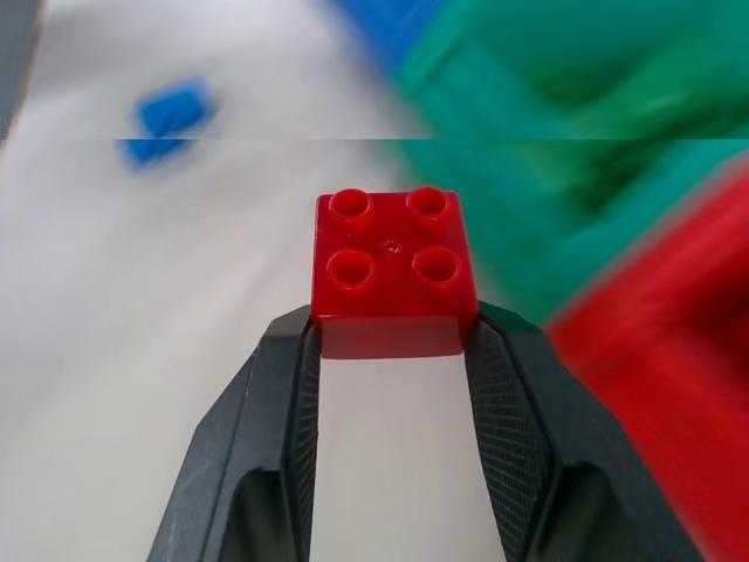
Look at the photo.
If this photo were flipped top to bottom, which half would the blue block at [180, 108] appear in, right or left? left
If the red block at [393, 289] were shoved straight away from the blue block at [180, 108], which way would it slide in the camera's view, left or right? right
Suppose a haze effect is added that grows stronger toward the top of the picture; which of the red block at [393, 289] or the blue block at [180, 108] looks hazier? the blue block
